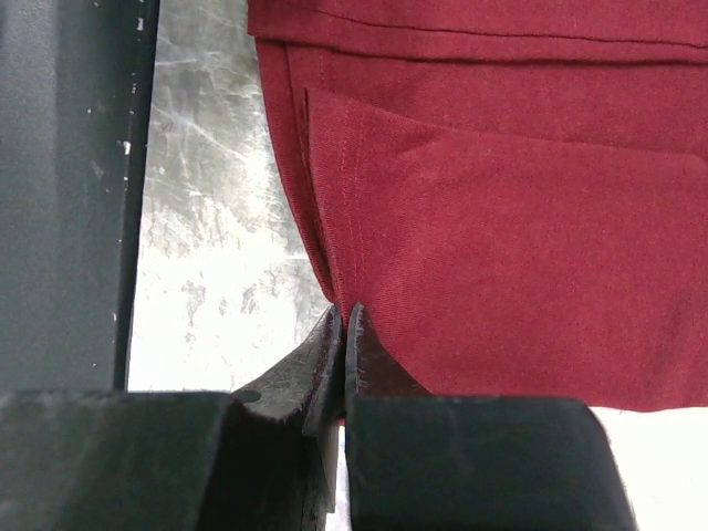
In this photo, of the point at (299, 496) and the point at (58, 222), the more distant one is the point at (58, 222).
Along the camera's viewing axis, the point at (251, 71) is 19 cm out.
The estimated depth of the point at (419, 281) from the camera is 18 cm.
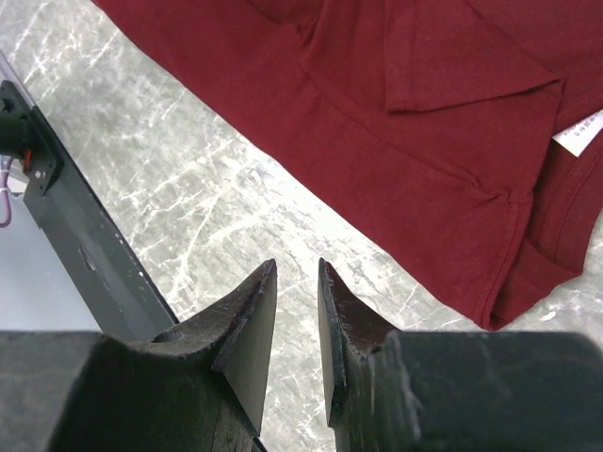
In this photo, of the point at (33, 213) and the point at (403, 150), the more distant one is the point at (33, 213).
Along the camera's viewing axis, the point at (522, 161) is 23 cm out.
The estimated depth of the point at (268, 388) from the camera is 35 cm.
